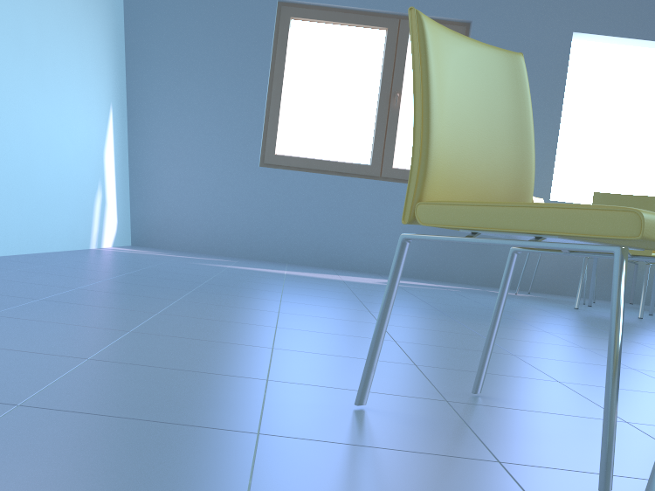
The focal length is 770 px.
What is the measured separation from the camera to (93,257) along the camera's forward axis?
4208 mm

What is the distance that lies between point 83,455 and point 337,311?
2.04m

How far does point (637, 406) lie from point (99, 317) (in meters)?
1.34

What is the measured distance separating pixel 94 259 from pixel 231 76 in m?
2.32

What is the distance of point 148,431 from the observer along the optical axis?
3.46ft

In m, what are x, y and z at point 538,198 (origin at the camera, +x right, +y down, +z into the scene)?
(1.50, -0.33, 5.65)

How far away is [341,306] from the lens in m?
3.15

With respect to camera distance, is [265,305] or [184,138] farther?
[184,138]

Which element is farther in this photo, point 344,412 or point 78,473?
point 344,412

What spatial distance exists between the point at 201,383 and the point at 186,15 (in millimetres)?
4964

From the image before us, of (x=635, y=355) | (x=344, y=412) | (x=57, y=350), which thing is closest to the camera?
(x=344, y=412)

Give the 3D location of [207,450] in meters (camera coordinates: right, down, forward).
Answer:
(-0.16, 0.27, 1.00)

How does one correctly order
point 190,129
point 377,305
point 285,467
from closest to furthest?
point 285,467
point 377,305
point 190,129

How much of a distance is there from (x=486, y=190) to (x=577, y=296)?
347 cm

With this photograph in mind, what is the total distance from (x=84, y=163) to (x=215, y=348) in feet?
10.4

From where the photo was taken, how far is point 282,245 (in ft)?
19.5

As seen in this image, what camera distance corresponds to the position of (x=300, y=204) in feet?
19.5

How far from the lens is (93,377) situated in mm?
1333

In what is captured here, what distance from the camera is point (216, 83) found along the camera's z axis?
19.3ft

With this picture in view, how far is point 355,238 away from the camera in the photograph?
5973mm

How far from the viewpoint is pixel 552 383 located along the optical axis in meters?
1.89

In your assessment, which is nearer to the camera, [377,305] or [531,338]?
[531,338]

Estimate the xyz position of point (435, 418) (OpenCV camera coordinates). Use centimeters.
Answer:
(19, 30, 135)
